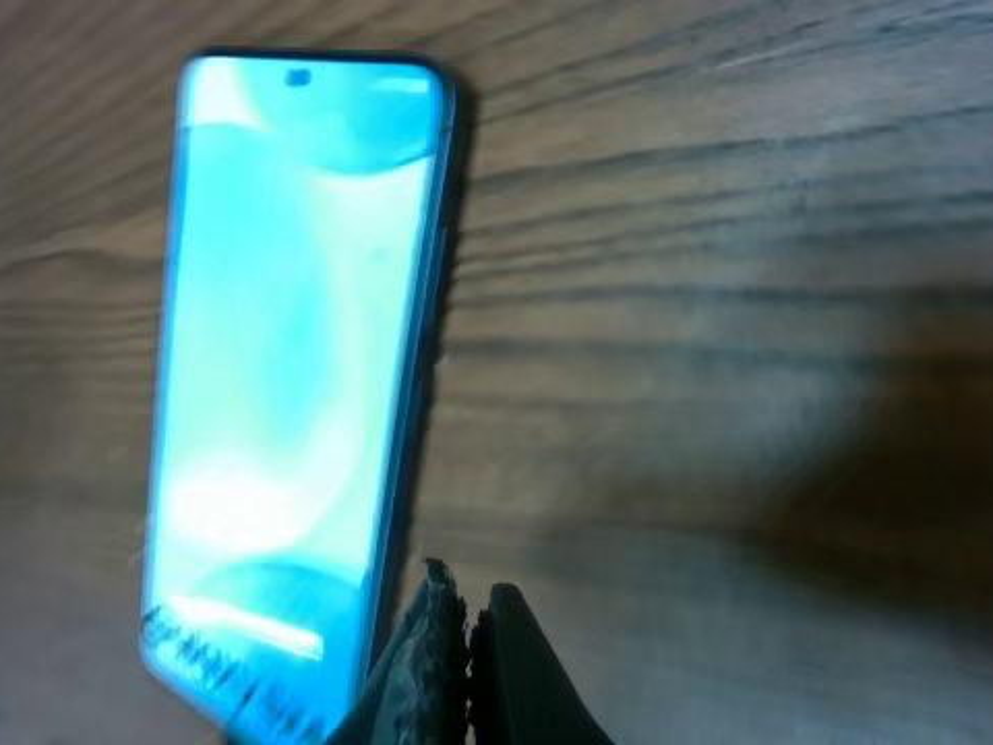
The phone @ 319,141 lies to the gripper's left.
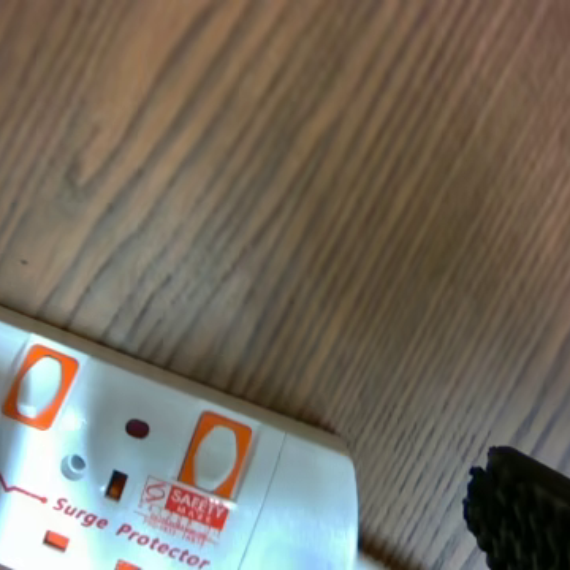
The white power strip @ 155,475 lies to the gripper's left.
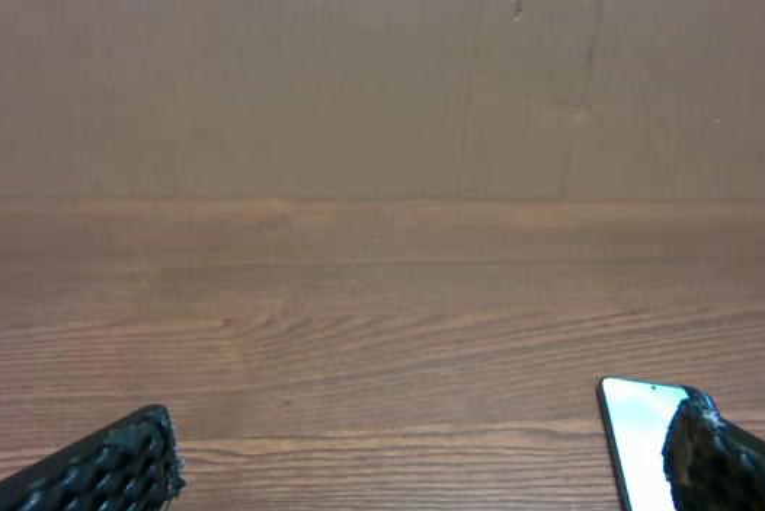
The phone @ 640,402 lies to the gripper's right.
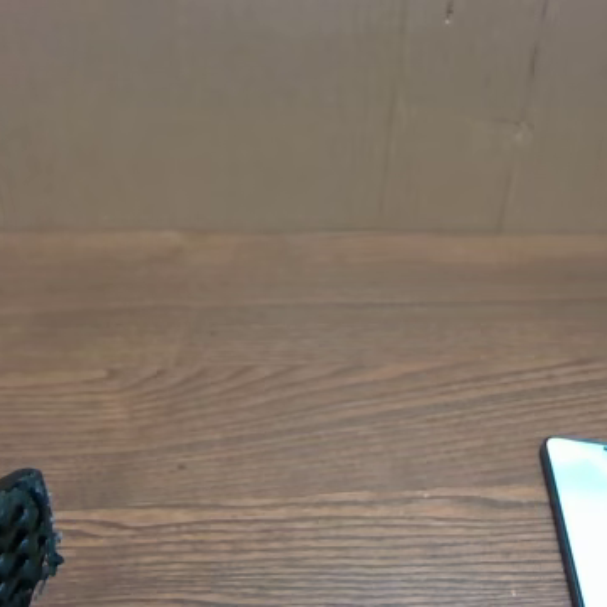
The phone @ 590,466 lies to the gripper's right.
